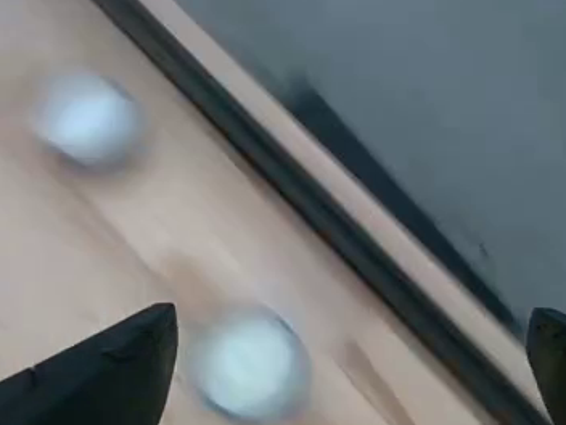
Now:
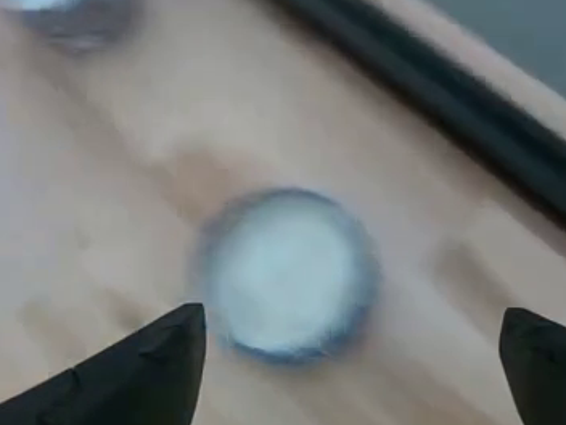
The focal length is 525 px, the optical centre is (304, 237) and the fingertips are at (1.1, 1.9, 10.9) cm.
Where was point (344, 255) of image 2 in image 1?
[288, 353]
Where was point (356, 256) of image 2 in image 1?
[295, 355]
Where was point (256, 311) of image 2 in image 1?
[231, 387]
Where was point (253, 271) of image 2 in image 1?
[228, 360]
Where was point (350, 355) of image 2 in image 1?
[290, 419]
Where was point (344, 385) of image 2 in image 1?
out of view
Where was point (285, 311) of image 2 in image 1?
[247, 385]
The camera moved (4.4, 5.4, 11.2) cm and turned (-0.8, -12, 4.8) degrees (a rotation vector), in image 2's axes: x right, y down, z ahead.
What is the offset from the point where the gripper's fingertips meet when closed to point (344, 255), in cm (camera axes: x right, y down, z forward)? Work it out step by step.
Same point in image 1: (288, 353)
Lens distortion: small
Without the rotation = (288, 353) rotated by (0.8, 12, -4.8) degrees = (408, 344)
Parallax in y = 344 - 255 = 89 px
Pixels from centre = 344 - 237 = 107 px
Depth = (focal length * move down - pixels from centre * move ahead) / parallax = (525 * 5.4 - 107 * 11.2) / 89 = (2835 - 1198.4) / 89 = 1636.6 / 89 = 18.4 cm
Right of the camera = (x - centre x) * depth / focal length = (344 - 304) * 18.4 / 525 = 1.4 cm
Down from the camera = (y - centre y) * depth / focal length = (255 - 237) * 18.4 / 525 = 0.6 cm
Offset = (right, down, depth) - fingertips = (1.4, 0.6, 18.4) - (1.1, 1.9, 10.9) = (0.3, -1.3, 7.5) cm
Would the fingertips close on that exact spot? no
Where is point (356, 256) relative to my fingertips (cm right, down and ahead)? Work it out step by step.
Same point in image 1: (295, 355)
Lens distortion: small
Without the rotation = (295, 355) rotated by (0.8, 12, -4.8) degrees = (416, 345)
Parallax in y = 345 - 256 = 89 px
Pixels from centre = 345 - 237 = 108 px
Depth = (focal length * move down - pixels from centre * move ahead) / parallax = (525 * 5.4 - 108 * 11.2) / 89 = (2835 - 1209.6) / 89 = 1625.4 / 89 = 18.3 cm
Right of the camera = (x - centre x) * depth / focal length = (356 - 304) * 18.3 / 525 = 1.8 cm
Down from the camera = (y - centre y) * depth / focal length = (256 - 237) * 18.3 / 525 = 0.7 cm
Offset = (right, down, depth) - fingertips = (1.8, 0.7, 18.3) - (1.1, 1.9, 10.9) = (0.7, -1.2, 7.4) cm
Would the fingertips close on that exact spot? no
